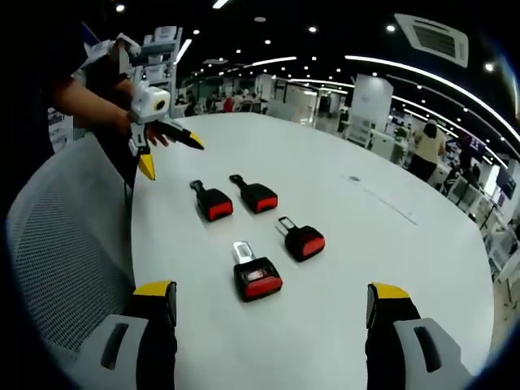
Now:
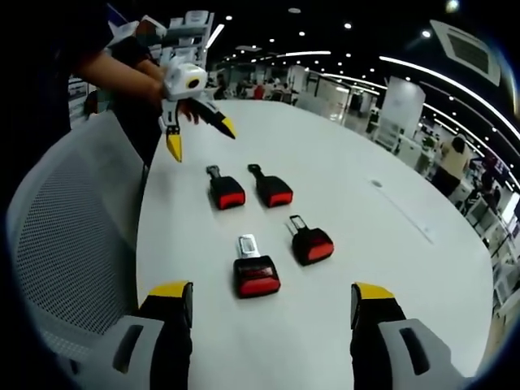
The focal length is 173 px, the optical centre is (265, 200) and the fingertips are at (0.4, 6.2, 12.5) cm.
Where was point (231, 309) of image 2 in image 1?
[238, 313]
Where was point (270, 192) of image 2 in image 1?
[255, 198]
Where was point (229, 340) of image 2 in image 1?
[238, 343]
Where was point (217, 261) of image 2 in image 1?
[215, 269]
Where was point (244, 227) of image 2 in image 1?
[235, 234]
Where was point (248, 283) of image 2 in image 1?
[251, 285]
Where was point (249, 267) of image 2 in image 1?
[249, 270]
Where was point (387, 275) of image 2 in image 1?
[381, 259]
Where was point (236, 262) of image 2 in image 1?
[235, 267]
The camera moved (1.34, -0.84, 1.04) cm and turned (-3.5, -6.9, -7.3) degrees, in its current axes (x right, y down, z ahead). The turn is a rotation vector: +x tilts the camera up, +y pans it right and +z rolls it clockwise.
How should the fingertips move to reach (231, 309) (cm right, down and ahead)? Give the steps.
In image 1: (238, 313)
Lens distortion: too large to triangulate
Estimated depth ≈ 16.6 cm
Right of the camera ≈ -3.9 cm
Down from the camera ≈ 12.5 cm
From the fingertips = (right, down, depth) − fingertips = (-3.9, 12.5, 16.6) − (0.4, 6.2, 12.5) = (-4.3, 6.3, 4.1) cm
Between the fingers? no
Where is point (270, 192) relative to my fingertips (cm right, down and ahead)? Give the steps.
In image 1: (255, 198)
Lens distortion: small
Without the rotation = (255, 198) rotated by (3.5, 6.9, 7.3) degrees = (277, 187)
Parallax in x = 277 − 270 = 7 px, too small to triangulate
Estimated depth ≈ 29.8 cm
Right of the camera = (x − centre x) × depth / focal length = (270 − 265) × 29.8 / 173 = 0.9 cm
Down from the camera = (y − centre y) × depth / focal length = (192 − 200) × 29.8 / 173 = -1.4 cm
From the fingertips = (right, down, depth) − fingertips = (0.9, -1.4, 29.8) − (0.4, 6.2, 12.5) = (0.5, -7.6, 17.3) cm
Between the fingers? no
